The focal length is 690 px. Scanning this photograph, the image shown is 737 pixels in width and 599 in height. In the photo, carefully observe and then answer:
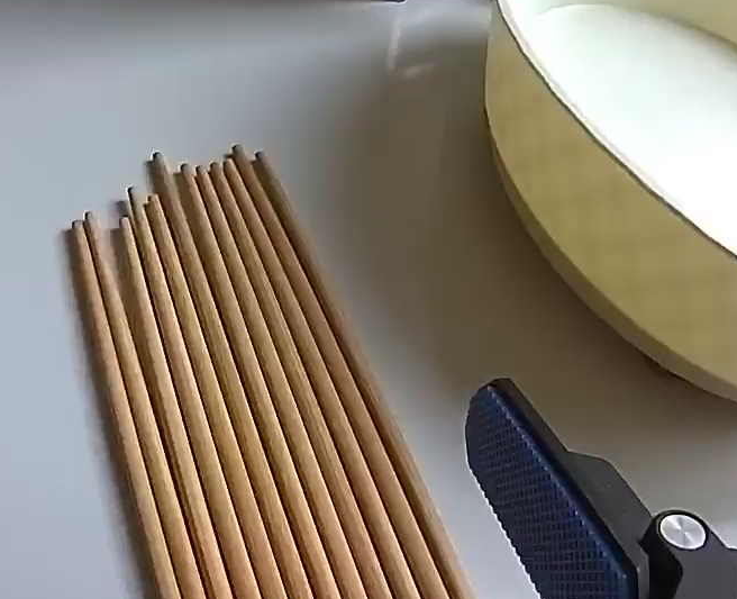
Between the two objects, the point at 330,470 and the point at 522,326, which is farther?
the point at 522,326

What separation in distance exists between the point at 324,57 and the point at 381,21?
54mm

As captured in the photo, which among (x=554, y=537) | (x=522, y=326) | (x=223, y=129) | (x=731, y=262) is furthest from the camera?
(x=223, y=129)

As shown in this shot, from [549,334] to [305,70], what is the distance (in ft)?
0.588

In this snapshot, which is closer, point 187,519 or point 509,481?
point 509,481

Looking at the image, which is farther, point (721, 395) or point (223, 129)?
point (223, 129)

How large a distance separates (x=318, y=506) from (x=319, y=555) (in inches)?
0.62

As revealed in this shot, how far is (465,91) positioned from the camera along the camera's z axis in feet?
1.126

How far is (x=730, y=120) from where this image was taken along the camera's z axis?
329 mm

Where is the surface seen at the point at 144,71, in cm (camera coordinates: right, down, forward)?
(-10.9, -11.3, 31.4)

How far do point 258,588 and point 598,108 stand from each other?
0.254 meters

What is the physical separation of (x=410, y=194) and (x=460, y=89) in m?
0.087

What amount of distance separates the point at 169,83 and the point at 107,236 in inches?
3.98

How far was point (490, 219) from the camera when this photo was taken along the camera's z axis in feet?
0.955

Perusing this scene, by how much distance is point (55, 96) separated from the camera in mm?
294

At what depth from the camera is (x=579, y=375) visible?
252 millimetres

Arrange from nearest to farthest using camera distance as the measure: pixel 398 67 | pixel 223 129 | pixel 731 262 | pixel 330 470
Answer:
1. pixel 731 262
2. pixel 330 470
3. pixel 223 129
4. pixel 398 67

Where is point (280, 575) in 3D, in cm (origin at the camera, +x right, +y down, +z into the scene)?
(-2.2, 8.2, 19.1)

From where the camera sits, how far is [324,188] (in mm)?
287

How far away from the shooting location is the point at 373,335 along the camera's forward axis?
24.9cm

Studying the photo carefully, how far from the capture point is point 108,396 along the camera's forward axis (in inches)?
8.36

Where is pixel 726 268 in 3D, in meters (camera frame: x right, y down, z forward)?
(0.110, -0.005, 0.190)

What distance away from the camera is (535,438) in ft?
0.315
